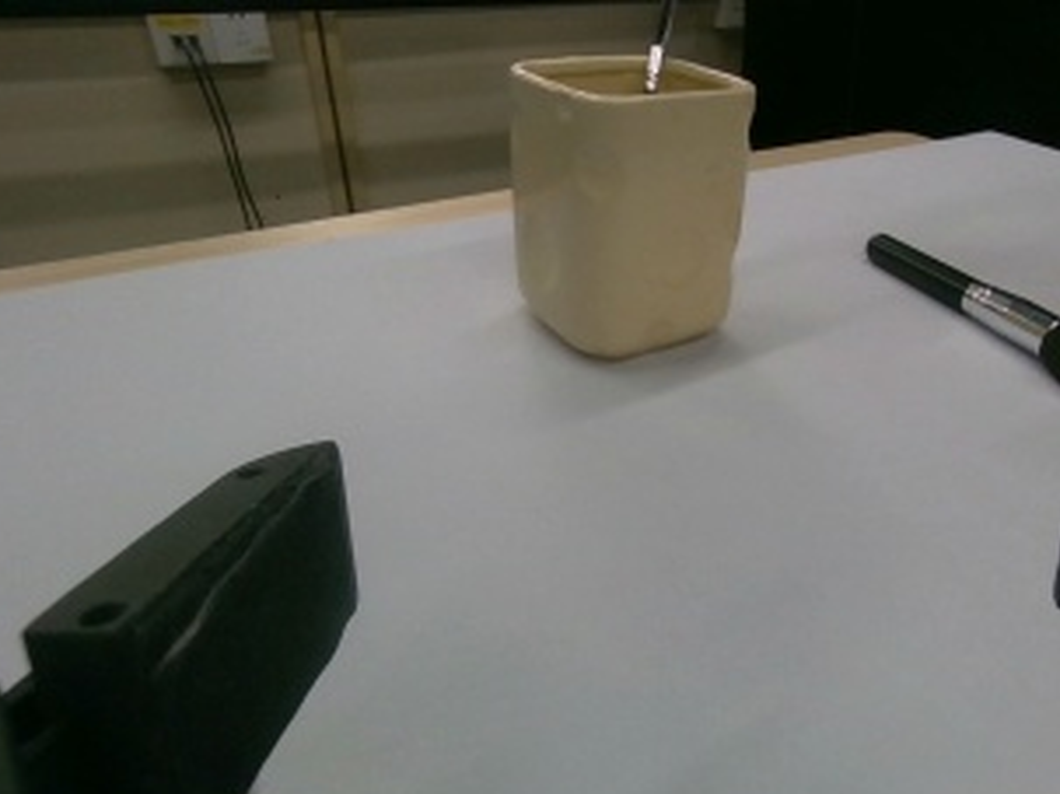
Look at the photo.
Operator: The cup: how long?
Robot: 0.136 m
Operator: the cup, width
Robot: 0.094 m
